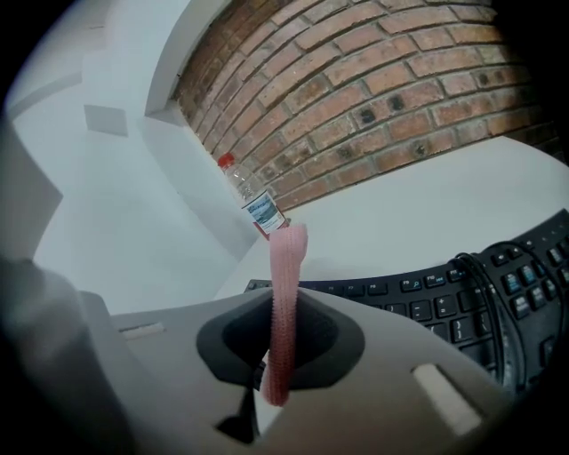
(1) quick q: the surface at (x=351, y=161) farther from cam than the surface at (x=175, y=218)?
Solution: No.
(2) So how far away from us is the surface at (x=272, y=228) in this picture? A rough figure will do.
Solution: 11in.
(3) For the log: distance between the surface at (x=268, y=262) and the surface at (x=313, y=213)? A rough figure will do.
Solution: 7in.
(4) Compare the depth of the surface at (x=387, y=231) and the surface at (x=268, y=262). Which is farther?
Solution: The surface at (x=268, y=262).
